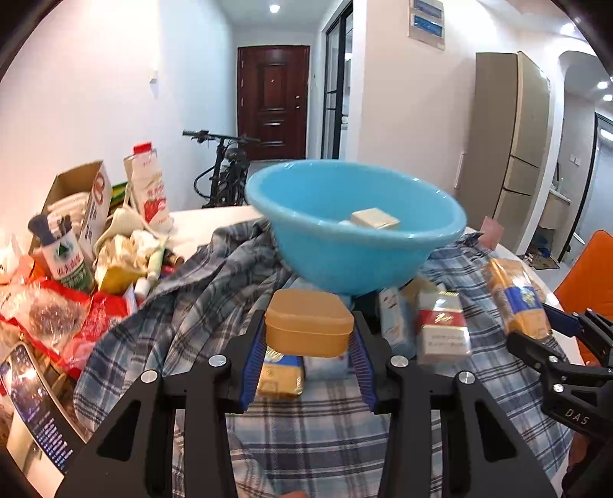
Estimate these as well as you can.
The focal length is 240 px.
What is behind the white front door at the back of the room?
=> The door at the back is dark brown, not white, and it's closed, so what's behind it can't be seen.
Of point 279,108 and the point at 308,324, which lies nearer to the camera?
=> the point at 308,324
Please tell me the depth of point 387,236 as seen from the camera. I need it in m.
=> 0.186 m
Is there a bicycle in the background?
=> Yes, by the left wall.
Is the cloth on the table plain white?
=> No, it's plaid.
